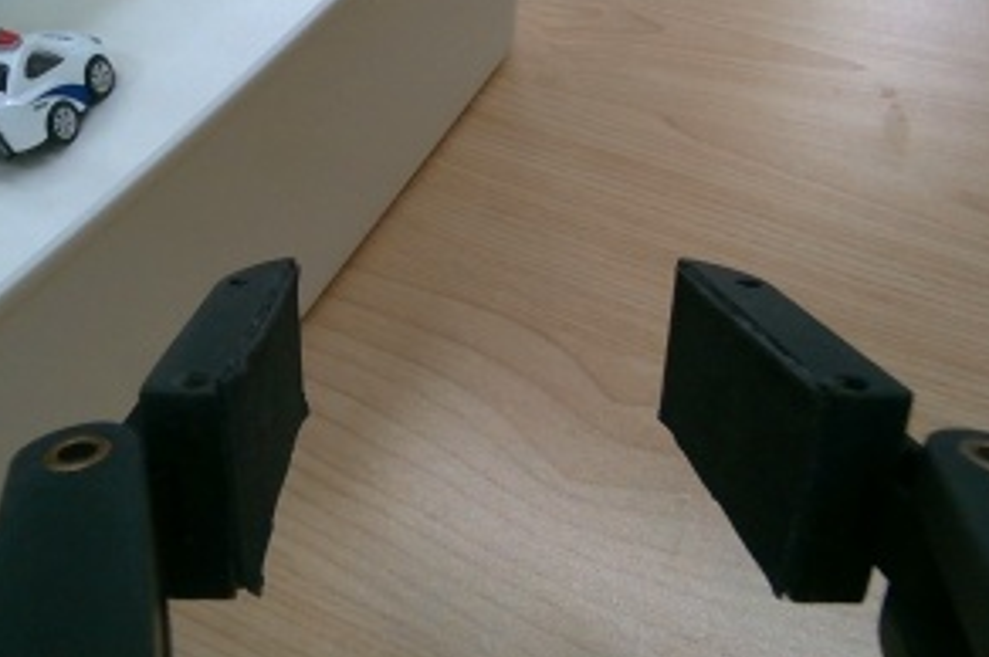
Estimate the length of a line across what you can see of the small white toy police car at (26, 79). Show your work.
Actual size ~ 4.0 cm
Edge pixels: (24, 145), (29, 34)
Size in the image = sqrt((29 - 24)**2 + (145 - 34)**2) = 111 px
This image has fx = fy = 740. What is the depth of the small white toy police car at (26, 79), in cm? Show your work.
Depth = focal length * actual size / size in the image = 740 * 4.0 / 111 = 26.7 cm
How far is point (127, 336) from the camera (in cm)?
14.3
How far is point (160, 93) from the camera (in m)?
0.290
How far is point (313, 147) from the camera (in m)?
0.174
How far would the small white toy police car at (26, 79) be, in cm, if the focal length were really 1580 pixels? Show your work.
Depth = focal length * actual size / size in the image = 1580 * 4.0 / 111 = 56.9 cm
